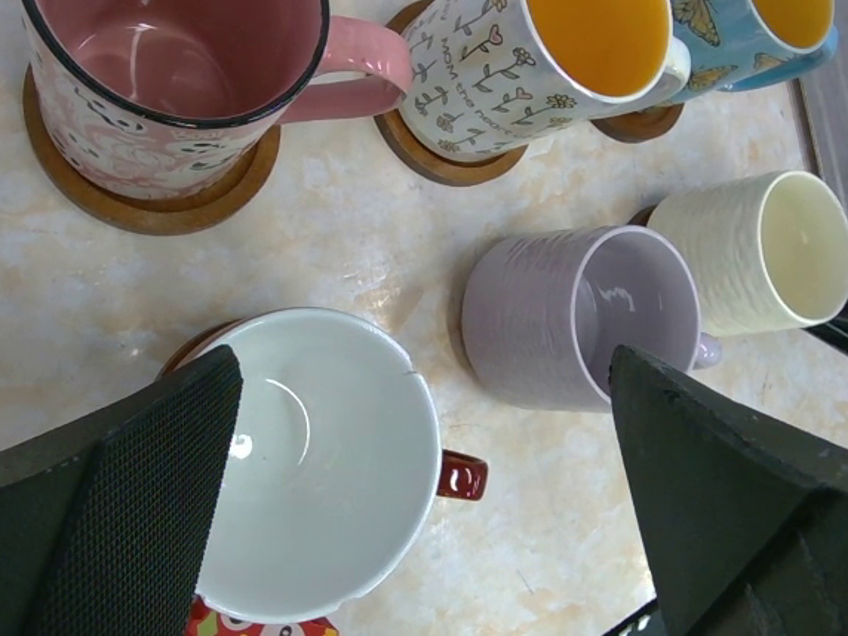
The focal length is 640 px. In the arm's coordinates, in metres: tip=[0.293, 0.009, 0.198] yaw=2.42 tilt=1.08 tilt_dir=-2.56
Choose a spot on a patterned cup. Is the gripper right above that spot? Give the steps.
Patterned cup: at (537, 51)
Spot straight below the gripper: (271, 367)
Offset right in the image ≈ 0.077 m
Offset up in the image ≈ 0.123 m
Image right, in the arm's axes = (cos(yaw), sin(yaw)) = (cos(2.42), sin(2.42)) = (-0.751, 0.661)
Image up, in the arm's axes = (-sin(yaw), cos(yaw)) = (-0.661, -0.751)
Move = offset right * image right + offset up * image up = 0.077 * (-0.751, 0.661) + 0.123 * (-0.661, -0.751) = (-0.139, -0.041) m
Goal = tip + move = (0.293, 0.009) + (-0.139, -0.041) = (0.154, -0.032) m
Length of the move = sqrt((-0.139)^2 + (-0.041)^2) = 0.145 m
Lined up (within 0.02 m)? 0.145 >= 0.02, so no
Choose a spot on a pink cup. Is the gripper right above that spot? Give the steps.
Pink cup: at (184, 28)
Spot straight below the gripper: (271, 367)
Offset right in the image ≈ -0.044 m
Offset up in the image ≈ 0.149 m
Image right, in the arm's axes = (cos(yaw), sin(yaw)) = (cos(2.42), sin(2.42)) = (-0.751, 0.661)
Image up, in the arm's axes = (-sin(yaw), cos(yaw)) = (-0.661, -0.751)
Move = offset right * image right + offset up * image up = -0.044 * (-0.751, 0.661) + 0.149 * (-0.661, -0.751) = (-0.065, -0.141) m
Goal = tip + move = (0.293, 0.009) + (-0.065, -0.141) = (0.228, -0.132) m
Length of the move = sqrt((-0.065)^2 + (-0.141)^2) = 0.155 m
Lined up (within 0.02 m)? 0.155 >= 0.02, so no
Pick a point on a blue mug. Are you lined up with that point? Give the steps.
Blue mug: at (765, 34)
Spot straight below the gripper: (271, 367)
Offset right in the image ≈ 0.228 m
Offset up in the image ≈ 0.172 m
Image right, in the arm's axes = (cos(yaw), sin(yaw)) = (cos(2.42), sin(2.42)) = (-0.751, 0.661)
Image up, in the arm's axes = (-sin(yaw), cos(yaw)) = (-0.661, -0.751)
Move = offset right * image right + offset up * image up = 0.228 * (-0.751, 0.661) + 0.172 * (-0.661, -0.751) = (-0.285, 0.022) m
Goal = tip + move = (0.293, 0.009) + (-0.285, 0.022) = (0.008, 0.031) m
Length of the move = sqrt((-0.285)^2 + 0.022^2) = 0.286 m
Lined up (within 0.02 m)? 0.286 >= 0.02, so no
